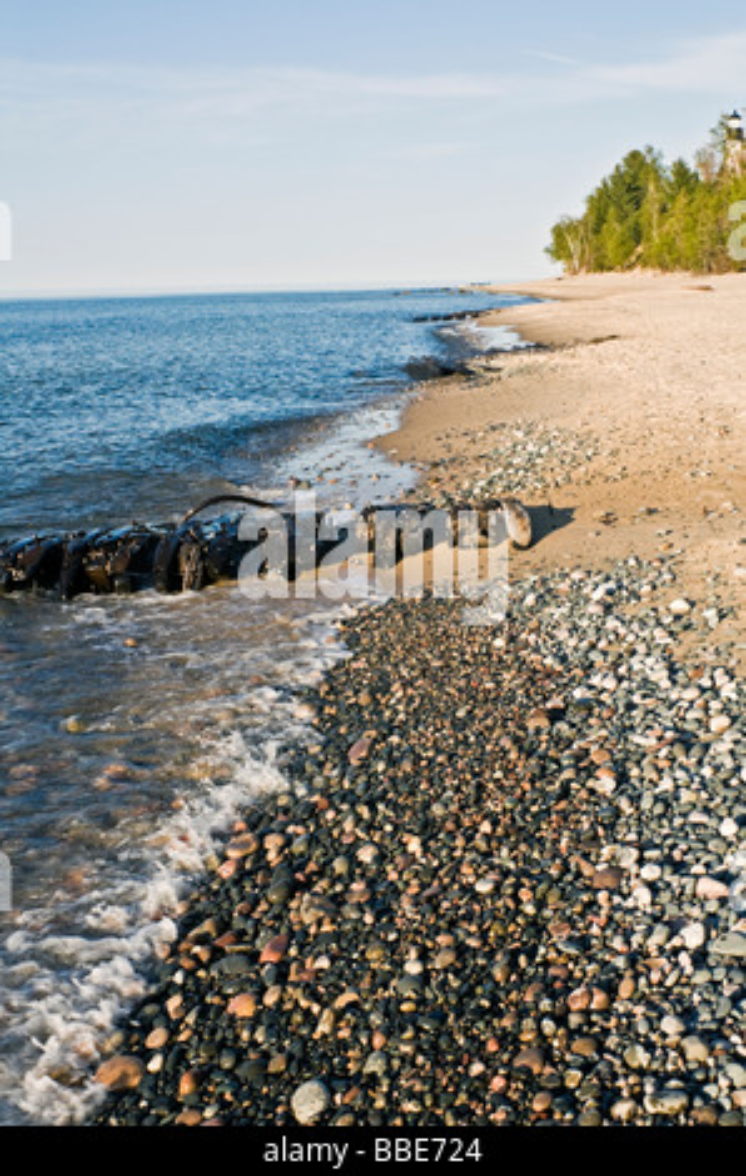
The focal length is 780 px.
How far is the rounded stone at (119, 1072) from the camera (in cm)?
404.3
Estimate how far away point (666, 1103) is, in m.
3.377
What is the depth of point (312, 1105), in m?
3.734
